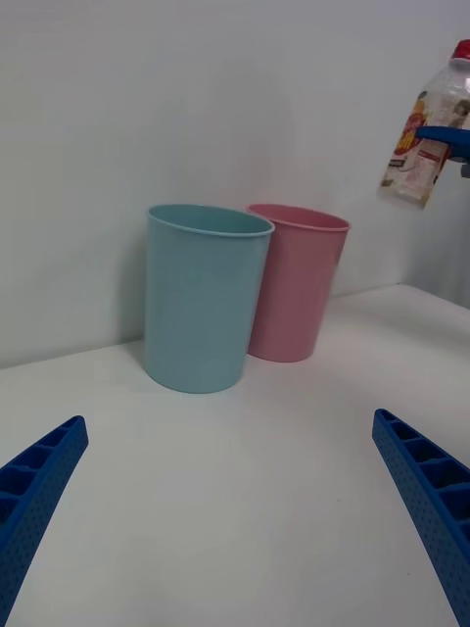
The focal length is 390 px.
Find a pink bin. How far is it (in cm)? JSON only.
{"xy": [303, 260], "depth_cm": 53.9}
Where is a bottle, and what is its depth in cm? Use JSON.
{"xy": [413, 170], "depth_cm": 47.9}
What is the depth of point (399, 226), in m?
0.959
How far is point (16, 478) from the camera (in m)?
0.113
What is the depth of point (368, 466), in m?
0.414
